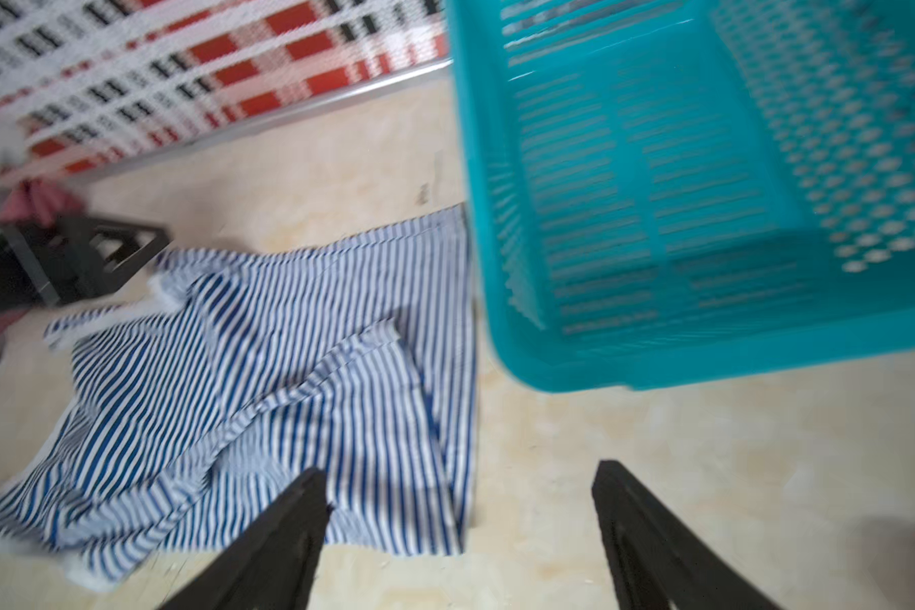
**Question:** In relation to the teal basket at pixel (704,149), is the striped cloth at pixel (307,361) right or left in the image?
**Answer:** Left

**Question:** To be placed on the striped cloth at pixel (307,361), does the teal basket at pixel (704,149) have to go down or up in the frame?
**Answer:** Down

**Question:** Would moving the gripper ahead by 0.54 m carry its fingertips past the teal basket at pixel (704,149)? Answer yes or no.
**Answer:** Yes

